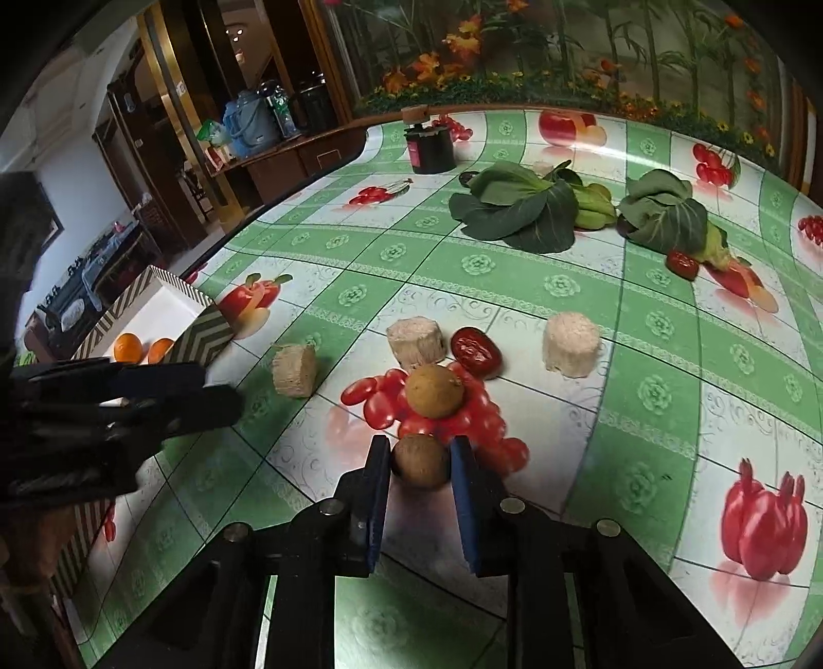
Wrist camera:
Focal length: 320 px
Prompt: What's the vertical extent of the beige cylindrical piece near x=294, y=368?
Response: 1 inch

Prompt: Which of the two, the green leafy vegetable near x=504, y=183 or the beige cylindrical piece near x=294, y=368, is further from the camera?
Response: the green leafy vegetable

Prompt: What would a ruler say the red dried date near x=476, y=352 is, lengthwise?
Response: 1 inch

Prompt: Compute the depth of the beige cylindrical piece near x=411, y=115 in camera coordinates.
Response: 11 inches

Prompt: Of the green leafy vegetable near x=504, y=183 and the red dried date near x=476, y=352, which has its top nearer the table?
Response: the red dried date

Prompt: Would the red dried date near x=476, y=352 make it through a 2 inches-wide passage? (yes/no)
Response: yes

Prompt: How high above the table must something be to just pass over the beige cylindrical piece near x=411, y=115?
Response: 3 inches

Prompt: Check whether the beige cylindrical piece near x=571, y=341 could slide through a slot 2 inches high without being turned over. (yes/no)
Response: yes

